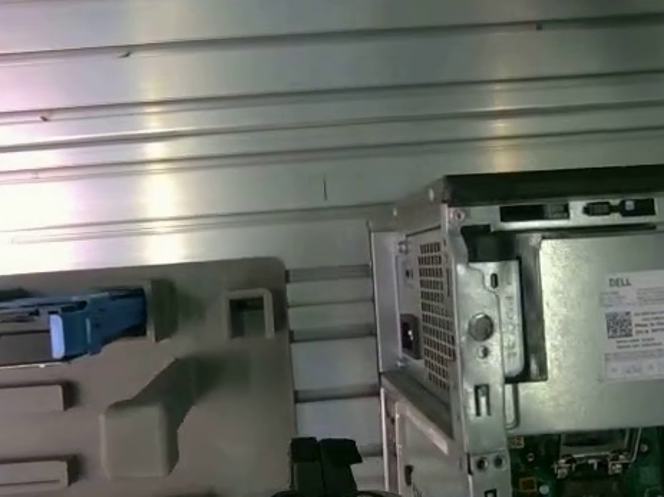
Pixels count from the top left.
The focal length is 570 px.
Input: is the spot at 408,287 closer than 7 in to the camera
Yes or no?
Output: No.
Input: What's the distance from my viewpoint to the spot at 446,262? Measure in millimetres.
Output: 218 mm.
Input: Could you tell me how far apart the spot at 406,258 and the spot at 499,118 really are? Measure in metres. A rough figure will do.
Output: 0.13 m.
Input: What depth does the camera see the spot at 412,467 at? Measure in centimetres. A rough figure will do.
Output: 30 cm.
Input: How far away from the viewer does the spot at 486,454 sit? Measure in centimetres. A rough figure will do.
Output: 21 cm.
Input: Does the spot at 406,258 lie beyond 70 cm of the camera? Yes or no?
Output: No.
